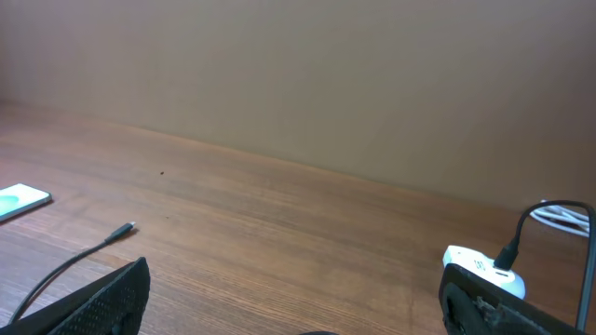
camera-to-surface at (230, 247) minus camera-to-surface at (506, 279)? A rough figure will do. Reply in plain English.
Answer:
It's 3 in deeper.
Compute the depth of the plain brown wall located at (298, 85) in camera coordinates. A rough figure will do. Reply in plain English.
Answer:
Roughly 23 in from the viewpoint.
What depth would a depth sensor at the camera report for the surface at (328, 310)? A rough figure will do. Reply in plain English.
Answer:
Somewhere near 12 in.
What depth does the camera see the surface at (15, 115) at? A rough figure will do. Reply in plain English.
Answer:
It's 27 in away.
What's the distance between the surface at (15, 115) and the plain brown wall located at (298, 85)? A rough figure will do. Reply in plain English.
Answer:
About 26 in.
